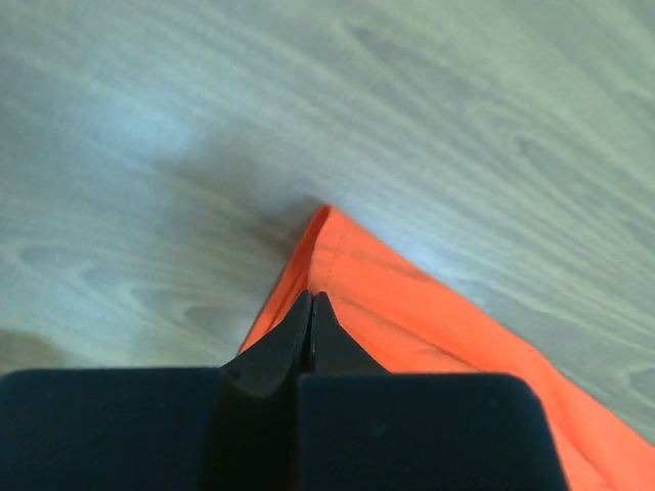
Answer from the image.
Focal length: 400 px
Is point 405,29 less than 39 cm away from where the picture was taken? yes
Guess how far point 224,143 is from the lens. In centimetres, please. approx. 19.6 cm
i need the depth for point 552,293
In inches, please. approx. 10.8 in
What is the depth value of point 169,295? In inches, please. approx. 7.9 in
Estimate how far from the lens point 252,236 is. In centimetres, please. approx. 20.8 cm
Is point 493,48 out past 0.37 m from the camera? no
